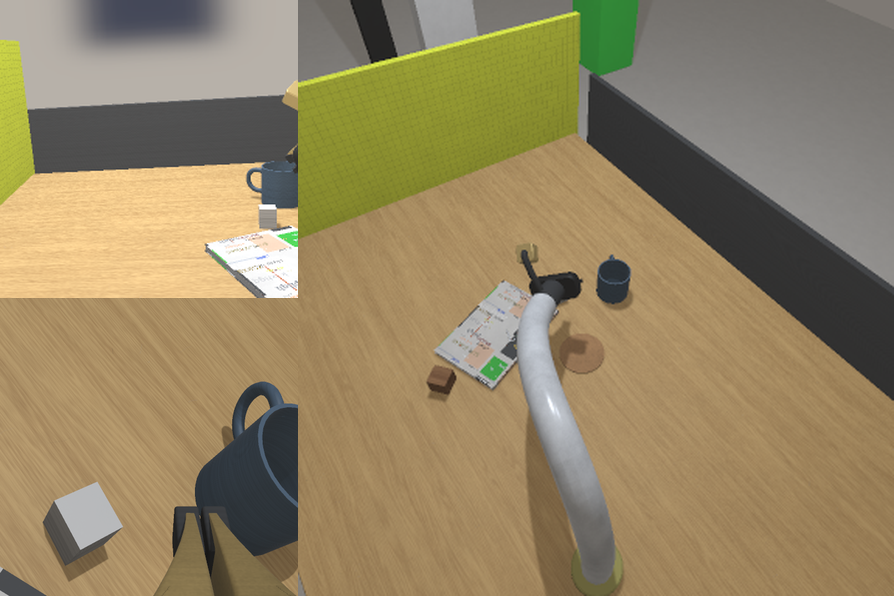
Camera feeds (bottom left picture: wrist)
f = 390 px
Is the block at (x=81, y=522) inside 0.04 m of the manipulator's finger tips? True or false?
False
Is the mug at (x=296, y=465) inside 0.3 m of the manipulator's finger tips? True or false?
True
